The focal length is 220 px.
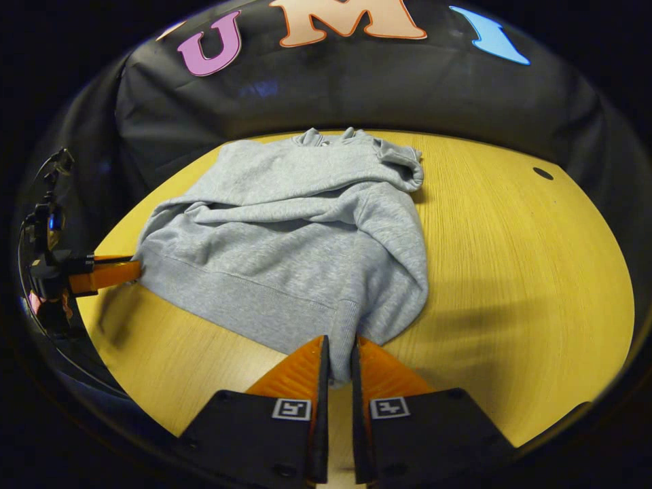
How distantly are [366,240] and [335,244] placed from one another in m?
0.03

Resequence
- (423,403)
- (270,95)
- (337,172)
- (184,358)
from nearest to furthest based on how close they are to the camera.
(423,403) < (184,358) < (337,172) < (270,95)

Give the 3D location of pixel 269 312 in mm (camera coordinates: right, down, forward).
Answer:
(-47, 63, 166)

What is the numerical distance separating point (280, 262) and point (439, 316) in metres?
0.15

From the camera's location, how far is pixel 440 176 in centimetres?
28.0

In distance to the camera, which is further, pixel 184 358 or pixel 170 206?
pixel 170 206

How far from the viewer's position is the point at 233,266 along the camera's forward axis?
20.1cm

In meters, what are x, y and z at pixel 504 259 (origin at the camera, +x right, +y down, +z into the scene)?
(0.173, 0.016, 0.159)

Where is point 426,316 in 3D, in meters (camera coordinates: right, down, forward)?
(0.075, 0.061, 0.143)

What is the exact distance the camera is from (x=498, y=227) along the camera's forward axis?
0.19 m

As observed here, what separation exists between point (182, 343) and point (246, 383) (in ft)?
0.27

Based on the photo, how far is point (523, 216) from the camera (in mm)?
192

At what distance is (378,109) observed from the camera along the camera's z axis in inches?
16.89

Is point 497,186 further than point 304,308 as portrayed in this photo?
Yes

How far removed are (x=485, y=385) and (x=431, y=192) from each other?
254 millimetres

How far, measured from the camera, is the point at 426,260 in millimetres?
162

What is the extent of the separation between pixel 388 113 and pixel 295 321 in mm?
542

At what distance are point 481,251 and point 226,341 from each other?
0.25m

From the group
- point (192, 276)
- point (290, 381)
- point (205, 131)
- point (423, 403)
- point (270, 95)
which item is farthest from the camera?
point (205, 131)

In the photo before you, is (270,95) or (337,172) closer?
(337,172)

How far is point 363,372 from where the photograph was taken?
91mm

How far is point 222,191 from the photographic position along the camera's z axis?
0.901 feet

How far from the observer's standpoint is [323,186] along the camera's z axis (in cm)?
24.0
